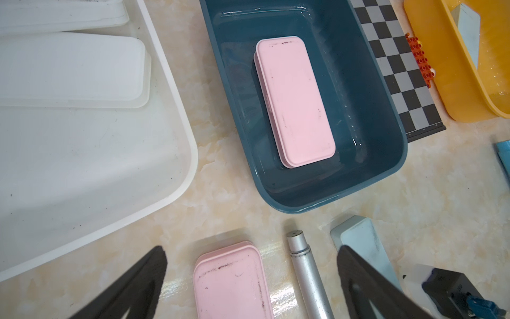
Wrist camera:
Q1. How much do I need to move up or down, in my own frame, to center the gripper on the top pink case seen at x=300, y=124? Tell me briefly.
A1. Move 0.5 centimeters up.

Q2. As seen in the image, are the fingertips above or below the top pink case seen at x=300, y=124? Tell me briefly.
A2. In the image, the fingertips are below the top pink case seen at x=300, y=124.

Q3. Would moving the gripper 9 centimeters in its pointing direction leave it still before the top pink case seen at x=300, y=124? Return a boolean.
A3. true

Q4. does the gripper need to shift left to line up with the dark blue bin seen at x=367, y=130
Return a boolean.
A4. false

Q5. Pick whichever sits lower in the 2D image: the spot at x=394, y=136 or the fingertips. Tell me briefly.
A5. In the 2D image, the fingertips appear lower than the spot at x=394, y=136.

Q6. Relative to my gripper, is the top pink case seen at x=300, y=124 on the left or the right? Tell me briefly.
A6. Right, no doubt.

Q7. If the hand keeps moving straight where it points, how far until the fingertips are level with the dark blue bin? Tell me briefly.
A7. Around 23.7 centimeters to go.

